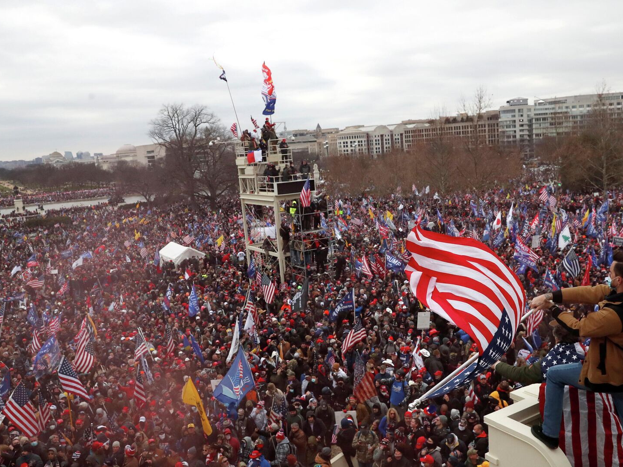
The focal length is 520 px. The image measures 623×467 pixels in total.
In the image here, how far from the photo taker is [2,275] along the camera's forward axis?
29892 millimetres

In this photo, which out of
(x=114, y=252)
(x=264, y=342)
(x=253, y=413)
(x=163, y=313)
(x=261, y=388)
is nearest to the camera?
(x=253, y=413)

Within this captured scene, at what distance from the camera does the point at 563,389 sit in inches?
165

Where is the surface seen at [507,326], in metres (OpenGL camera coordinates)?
(1.90, -0.90, -4.88)

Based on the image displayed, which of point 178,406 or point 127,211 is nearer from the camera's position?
point 178,406

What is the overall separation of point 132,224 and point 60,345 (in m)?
30.6

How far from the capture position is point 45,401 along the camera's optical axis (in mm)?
12290

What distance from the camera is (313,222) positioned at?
2271cm

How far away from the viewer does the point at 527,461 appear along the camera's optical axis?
14.5 ft

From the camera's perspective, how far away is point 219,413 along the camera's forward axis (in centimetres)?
1042

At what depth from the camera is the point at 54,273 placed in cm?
2629

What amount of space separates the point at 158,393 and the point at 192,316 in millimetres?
5548

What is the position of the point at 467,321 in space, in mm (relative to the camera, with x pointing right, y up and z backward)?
(1593, -901, -5171)

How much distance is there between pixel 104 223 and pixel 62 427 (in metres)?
41.4

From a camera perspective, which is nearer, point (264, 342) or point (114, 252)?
point (264, 342)

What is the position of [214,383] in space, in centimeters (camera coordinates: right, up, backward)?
(-208, -324, -1131)

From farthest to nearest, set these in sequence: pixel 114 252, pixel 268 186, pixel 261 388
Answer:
pixel 114 252 > pixel 268 186 > pixel 261 388

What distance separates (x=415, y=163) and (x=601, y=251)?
3970 cm

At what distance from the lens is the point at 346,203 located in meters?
43.8

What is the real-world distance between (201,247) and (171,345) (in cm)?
1716

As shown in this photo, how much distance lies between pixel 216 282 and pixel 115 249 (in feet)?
45.5

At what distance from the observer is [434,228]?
90.8 ft

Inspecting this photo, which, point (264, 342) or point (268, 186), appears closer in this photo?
point (264, 342)
